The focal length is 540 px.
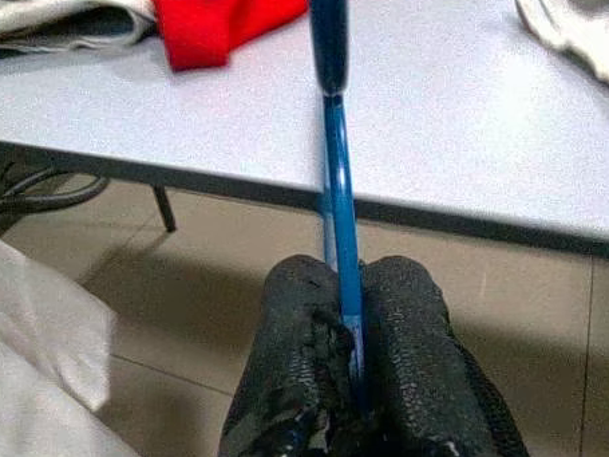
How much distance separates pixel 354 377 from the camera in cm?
6.9

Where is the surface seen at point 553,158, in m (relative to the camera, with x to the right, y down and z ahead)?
(0.122, -0.034, 0.263)

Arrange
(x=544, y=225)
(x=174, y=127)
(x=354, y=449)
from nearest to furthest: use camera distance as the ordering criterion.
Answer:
(x=354, y=449)
(x=544, y=225)
(x=174, y=127)

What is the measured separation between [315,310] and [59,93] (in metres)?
0.339

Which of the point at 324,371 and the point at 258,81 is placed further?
the point at 258,81

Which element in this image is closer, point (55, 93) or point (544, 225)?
point (544, 225)

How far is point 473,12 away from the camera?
0.413m

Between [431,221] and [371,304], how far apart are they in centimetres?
17.5

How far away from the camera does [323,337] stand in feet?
0.225

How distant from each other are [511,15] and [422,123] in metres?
0.175

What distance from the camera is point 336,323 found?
7.3cm

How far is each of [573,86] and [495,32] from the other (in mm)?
88

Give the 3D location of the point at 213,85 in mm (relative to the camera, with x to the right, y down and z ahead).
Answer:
(-57, -90, 345)

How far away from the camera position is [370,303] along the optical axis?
80 mm

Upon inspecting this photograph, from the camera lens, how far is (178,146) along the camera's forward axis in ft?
0.969

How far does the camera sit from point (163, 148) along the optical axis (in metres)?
0.296

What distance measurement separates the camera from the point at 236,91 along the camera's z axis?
33.5 cm
